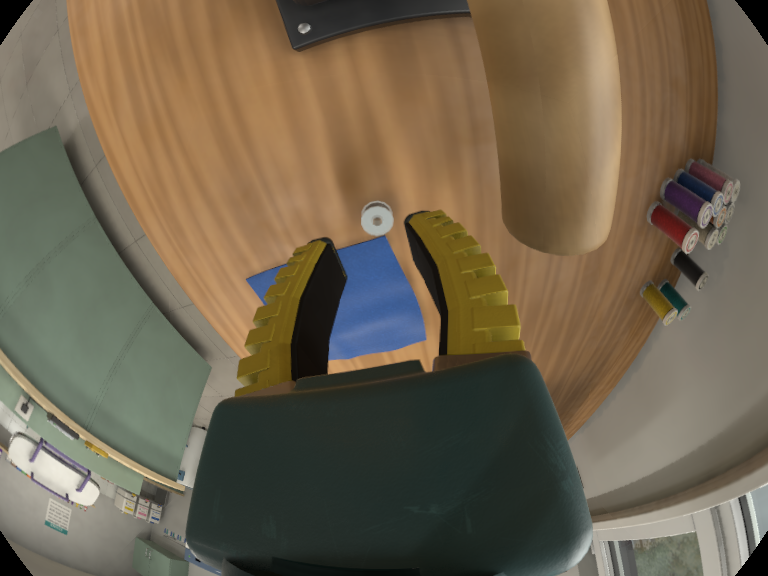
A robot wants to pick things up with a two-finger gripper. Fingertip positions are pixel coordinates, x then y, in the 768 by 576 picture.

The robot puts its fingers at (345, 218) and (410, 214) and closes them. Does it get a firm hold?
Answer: Yes

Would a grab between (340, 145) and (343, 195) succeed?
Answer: No

